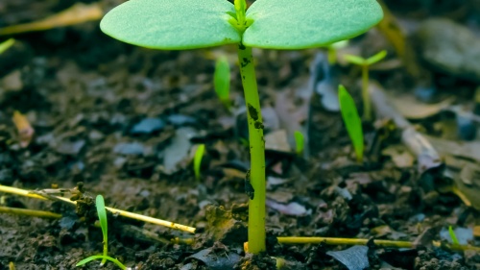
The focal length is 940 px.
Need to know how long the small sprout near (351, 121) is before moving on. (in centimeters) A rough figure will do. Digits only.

2

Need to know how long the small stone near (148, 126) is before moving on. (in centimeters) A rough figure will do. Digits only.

1

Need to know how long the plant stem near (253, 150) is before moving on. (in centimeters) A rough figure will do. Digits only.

5

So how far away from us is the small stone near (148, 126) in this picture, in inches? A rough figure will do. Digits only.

12

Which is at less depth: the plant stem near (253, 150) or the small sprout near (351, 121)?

plant stem

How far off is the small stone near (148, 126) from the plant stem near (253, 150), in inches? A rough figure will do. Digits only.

3

